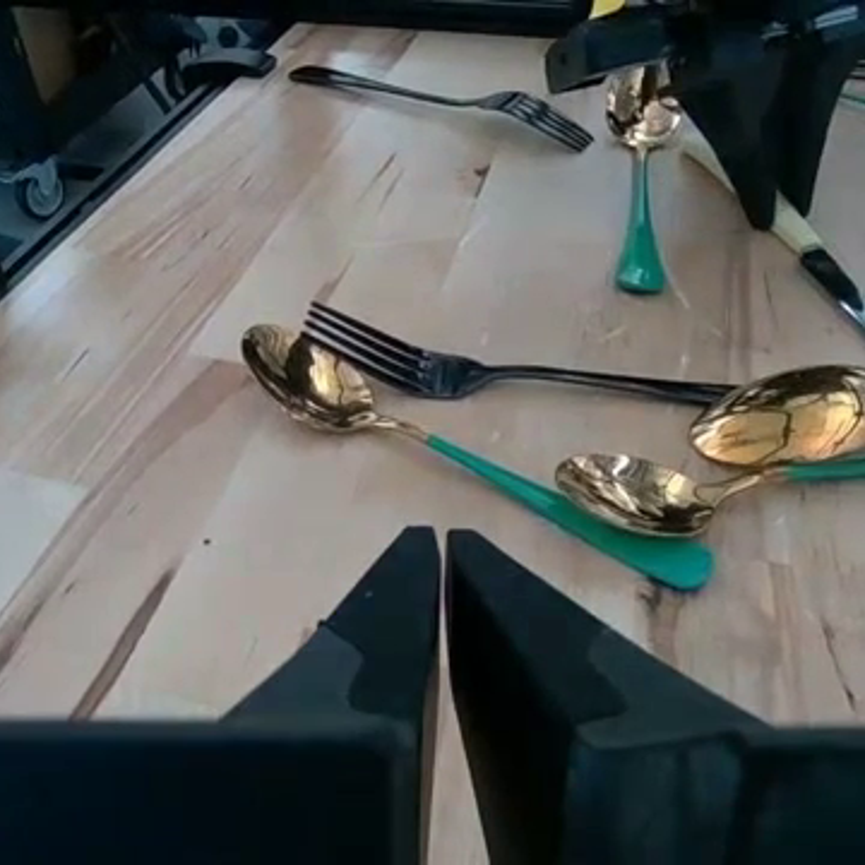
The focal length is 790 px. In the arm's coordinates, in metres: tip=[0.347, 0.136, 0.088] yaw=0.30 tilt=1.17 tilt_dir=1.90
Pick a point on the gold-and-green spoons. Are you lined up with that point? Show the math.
Gold-and-green spoons: at (445, 445)
Spot straight below the gripper: (450, 834)
Error right in the picture ~ 0.007 m
Error up in the picture ~ 0.120 m
Picture right, in the arm's axes = (cos(yaw), sin(yaw)) = (cos(0.30), sin(0.30)) = (0.955, 0.296)
Picture up, in the arm's axes = (-sin(yaw), cos(yaw)) = (-0.296, 0.955)
Move = error right * picture right + error up * picture up = 0.007 * (0.955, 0.296) + 0.120 * (-0.296, 0.955) = (-0.029, 0.117) m
New position = tip + move = (0.347, 0.136) + (-0.029, 0.117) = (0.318, 0.253) m
Distance to move = sqrt((-0.029)**2 + 0.117**2) = 0.121 m
Lined up (within 0.02 m)? 0.121 >= 0.02, so no
